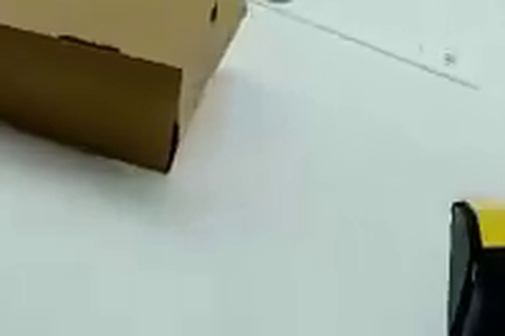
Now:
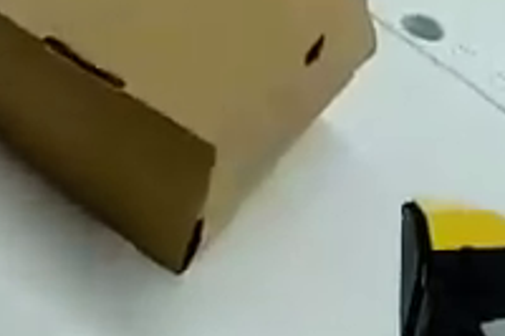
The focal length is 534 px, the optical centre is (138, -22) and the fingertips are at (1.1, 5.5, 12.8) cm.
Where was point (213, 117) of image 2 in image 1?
[173, 55]
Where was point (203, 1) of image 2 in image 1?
out of view
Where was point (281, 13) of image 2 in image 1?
out of view
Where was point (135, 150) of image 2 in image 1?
[123, 92]
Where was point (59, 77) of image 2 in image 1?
[69, 59]
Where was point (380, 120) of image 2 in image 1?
[264, 62]
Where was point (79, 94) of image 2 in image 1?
[79, 67]
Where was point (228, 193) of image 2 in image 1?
[186, 109]
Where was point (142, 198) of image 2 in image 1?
[131, 123]
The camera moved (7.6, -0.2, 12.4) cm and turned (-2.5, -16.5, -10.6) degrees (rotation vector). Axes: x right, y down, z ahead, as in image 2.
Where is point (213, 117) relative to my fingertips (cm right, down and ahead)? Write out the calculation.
Same point in image 1: (173, 55)
Lens distortion: small
Corrected for the turn = (173, 55) rotated by (2.5, 16.5, 10.6) degrees = (319, 55)
Shift in x = 319 − 213 = 106 px
Pixels from centre = 319 − 138 = 181 px
Depth = (focal length × move right − pixels from centre × move ahead) / shift = (534 × 7.6 − 181 × 12.4) / 106 = (4058.4 − 2244.4) / 106 = 1814 / 106 = 17.1 cm
Right of the camera = (x − centre x) × depth / focal length = (213 − 138) × 17.1 / 534 = 2.4 cm
Down from the camera = (y − centre y) × depth / focal length = (117 − (-22)) × 17.1 / 534 = 4.5 cm
From the fingertips = (right, down, depth) − fingertips = (2.4, 4.5, 17.1) − (1.1, 5.5, 12.8) = (1.3, -1.0, 4.3) cm
Between the fingers? no
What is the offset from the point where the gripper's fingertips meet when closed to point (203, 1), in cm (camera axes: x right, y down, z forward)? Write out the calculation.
Same point in image 1: out of view, so can't triangulate
Depth ≈ 23.9 cm
Right of the camera = (x − centre x) × depth / focal length = (203 − 138) × 23.9 / 534 = 2.9 cm
Down from the camera = (y − centre y) × depth / focal length = (1 − (-22)) × 23.9 / 534 = 1.0 cm
From the fingertips = (right, down, depth) − fingertips = (2.9, 1.0, 23.9) − (1.1, 5.5, 12.8) = (1.8, -4.5, 11.1) cm
Between the fingers? no
